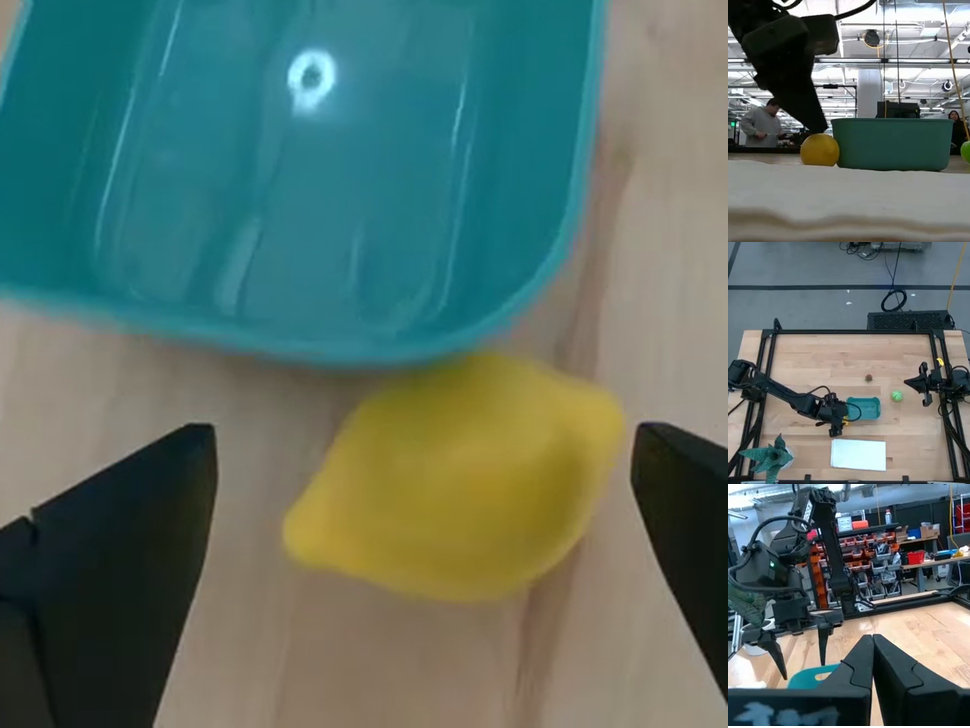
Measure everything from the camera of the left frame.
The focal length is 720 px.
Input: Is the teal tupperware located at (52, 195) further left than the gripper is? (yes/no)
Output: Yes
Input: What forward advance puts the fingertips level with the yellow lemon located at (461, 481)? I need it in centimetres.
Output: 1.0 cm
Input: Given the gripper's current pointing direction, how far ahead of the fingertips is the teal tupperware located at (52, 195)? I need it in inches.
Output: 1.9 in
